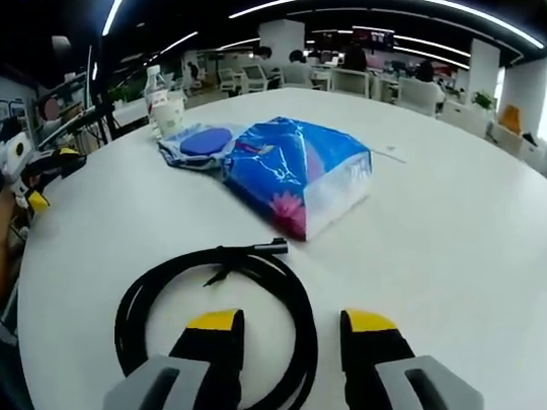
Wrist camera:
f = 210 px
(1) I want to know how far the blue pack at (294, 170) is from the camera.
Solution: 16.7 cm
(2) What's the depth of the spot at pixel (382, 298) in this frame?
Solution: 12.4 cm
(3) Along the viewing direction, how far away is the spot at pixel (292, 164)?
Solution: 17.1 cm
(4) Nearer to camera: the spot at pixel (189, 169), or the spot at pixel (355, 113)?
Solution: the spot at pixel (189, 169)
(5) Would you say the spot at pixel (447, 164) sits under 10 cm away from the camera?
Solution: no
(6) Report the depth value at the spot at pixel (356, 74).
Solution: 182.7 cm
